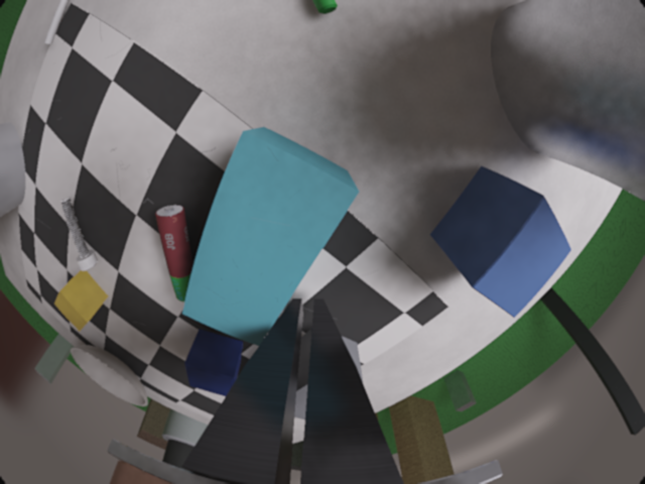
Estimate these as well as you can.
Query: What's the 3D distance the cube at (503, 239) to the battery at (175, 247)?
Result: approx. 13.7 cm
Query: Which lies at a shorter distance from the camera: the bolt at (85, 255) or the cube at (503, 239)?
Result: the cube
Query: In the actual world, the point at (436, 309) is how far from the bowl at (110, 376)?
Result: approx. 35.7 cm
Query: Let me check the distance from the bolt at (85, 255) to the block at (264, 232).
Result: approx. 13.7 cm
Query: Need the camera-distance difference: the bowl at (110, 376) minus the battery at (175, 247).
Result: approx. 8.9 cm
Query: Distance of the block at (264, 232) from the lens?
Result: approx. 8.0 cm
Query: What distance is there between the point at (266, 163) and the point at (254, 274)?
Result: approx. 4.0 cm
